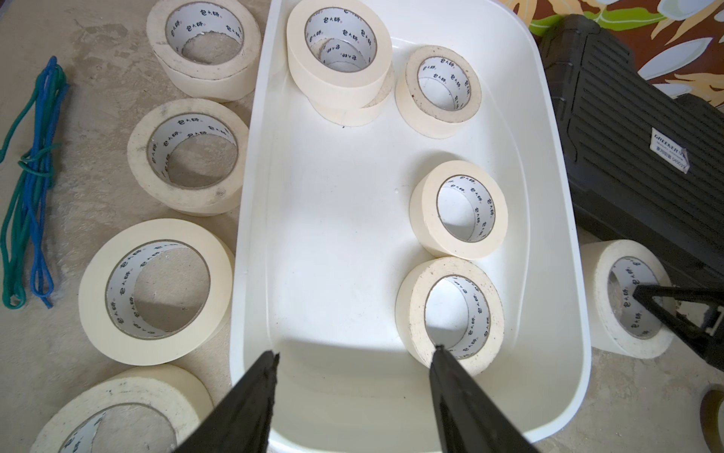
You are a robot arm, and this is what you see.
1. Looking at the image, how far left or right of the fingertips is the smooth white plastic tub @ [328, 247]?
(A) right: 3.6 centimeters
(B) left: 3.6 centimeters
(B)
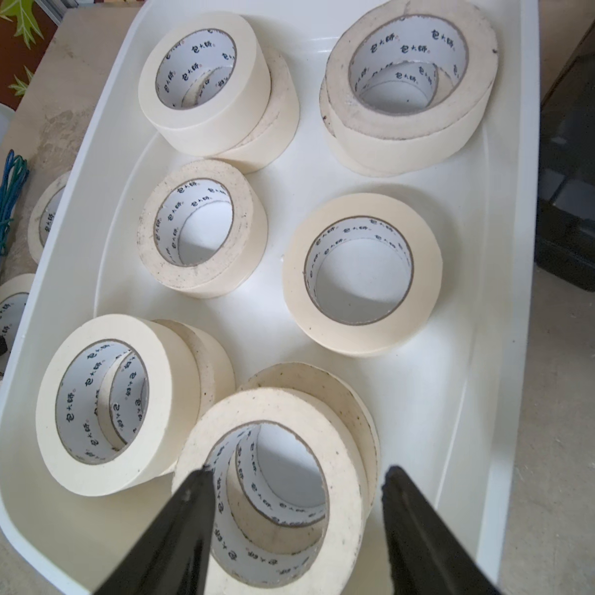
2. Looking at the image, how far left or right of the fingertips is the art tape roll @ [204, 182]?
(A) right: 8.6 centimeters
(B) left: 8.6 centimeters
(B)
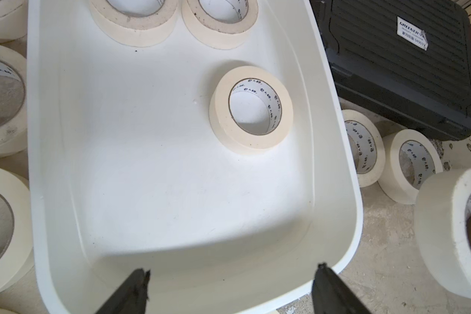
3. Looking at the image, how far left or right of the fingertips is the smooth white plastic tub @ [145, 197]?
(A) right: 11.0 centimeters
(B) left: 11.0 centimeters
(B)
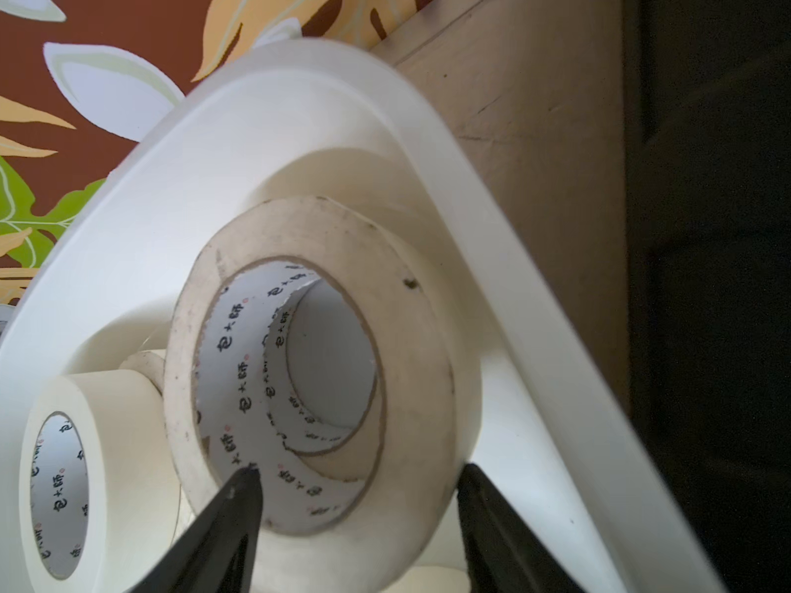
4. Looking at the image, how far left or right of the fingertips is the art tape roll @ [95, 540]?
(A) left: 12.4 centimeters
(B) right: 12.4 centimeters
(A)
